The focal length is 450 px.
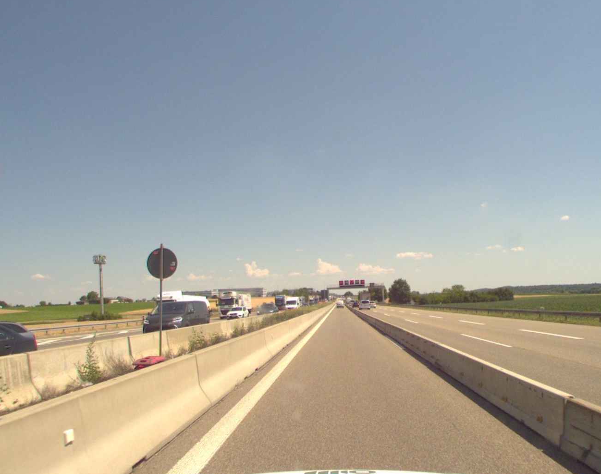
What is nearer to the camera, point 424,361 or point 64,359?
point 64,359

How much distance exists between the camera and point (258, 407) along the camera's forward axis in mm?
6261

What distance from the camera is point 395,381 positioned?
8.04m

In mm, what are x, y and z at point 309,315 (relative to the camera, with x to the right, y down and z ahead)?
(713, 5654, 32013)

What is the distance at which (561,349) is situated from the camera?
42.2 ft

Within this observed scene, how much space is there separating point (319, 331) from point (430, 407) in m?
17.9

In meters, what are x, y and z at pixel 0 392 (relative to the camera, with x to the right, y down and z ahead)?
(-4.47, 2.31, 6.80)

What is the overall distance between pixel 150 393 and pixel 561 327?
80.3 feet

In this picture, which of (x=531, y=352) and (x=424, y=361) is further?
(x=531, y=352)

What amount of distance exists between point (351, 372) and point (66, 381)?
17.7 feet

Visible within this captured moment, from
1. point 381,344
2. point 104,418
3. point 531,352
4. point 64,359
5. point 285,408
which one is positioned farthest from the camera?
point 381,344

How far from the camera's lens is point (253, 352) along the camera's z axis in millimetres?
10656

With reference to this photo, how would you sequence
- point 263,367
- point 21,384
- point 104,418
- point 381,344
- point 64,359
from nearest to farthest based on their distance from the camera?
point 104,418 → point 21,384 → point 64,359 → point 263,367 → point 381,344

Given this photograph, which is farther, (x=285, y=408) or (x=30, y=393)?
(x=30, y=393)

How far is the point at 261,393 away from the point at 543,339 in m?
13.4

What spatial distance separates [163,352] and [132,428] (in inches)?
351

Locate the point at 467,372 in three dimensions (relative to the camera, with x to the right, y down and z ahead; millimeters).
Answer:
(2992, 2385, 7589)

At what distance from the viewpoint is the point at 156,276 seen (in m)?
11.1

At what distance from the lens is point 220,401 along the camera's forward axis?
6.79 meters

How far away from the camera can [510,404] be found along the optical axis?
5.50 meters

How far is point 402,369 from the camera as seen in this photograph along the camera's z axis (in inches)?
379

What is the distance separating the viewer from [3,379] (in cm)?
705

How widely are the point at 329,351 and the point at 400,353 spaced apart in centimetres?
234
